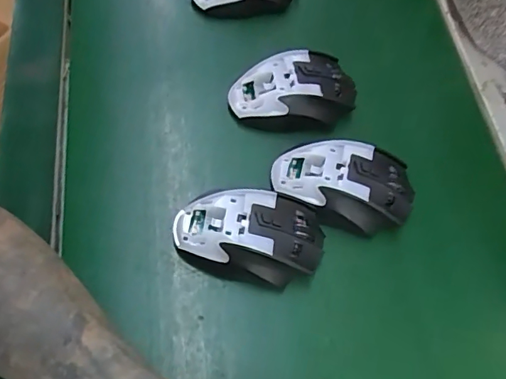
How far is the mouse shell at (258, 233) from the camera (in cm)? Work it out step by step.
Opposite edges: (179, 210), (319, 263)
Actual span ≈ 11.8 cm
Span in the image = √((319 − 179)² + (263 − 210)²) = 150 px
Focal length ≈ 480 px
Distance from the camera = focal length × actual span ÷ span in the image = 480 × 11.8 ÷ 150 = 37.8 cm
